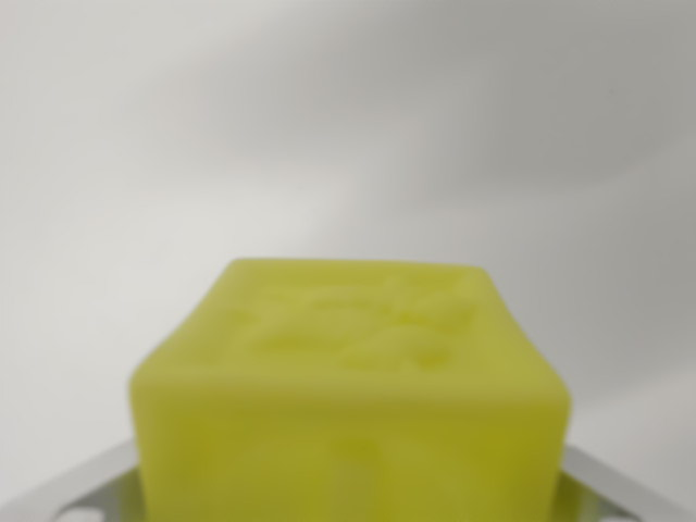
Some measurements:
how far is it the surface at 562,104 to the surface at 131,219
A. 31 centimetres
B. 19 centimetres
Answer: B
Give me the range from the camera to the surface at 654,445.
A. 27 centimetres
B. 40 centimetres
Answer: A
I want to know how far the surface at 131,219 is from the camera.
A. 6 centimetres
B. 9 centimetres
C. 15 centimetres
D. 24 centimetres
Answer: D
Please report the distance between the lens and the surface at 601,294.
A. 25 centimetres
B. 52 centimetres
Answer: A
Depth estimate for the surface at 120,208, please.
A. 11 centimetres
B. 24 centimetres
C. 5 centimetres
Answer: B
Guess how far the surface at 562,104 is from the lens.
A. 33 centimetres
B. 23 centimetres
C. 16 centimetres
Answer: B
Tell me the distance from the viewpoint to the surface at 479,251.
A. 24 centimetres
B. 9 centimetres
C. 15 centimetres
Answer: A
